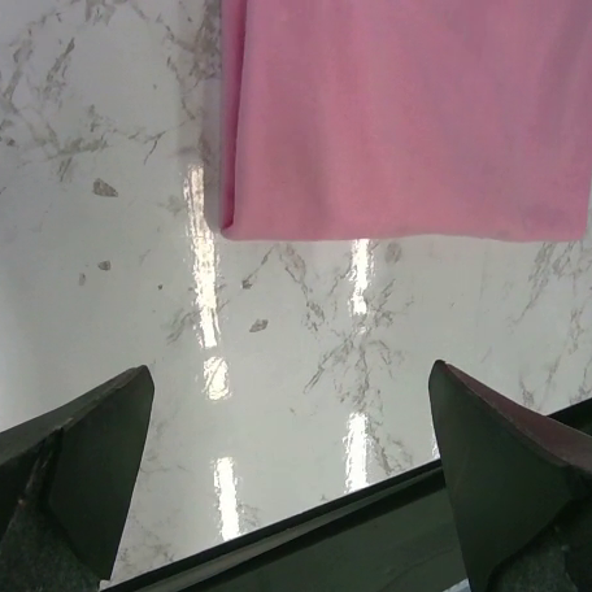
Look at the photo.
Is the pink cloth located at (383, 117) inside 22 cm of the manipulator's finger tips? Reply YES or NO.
YES
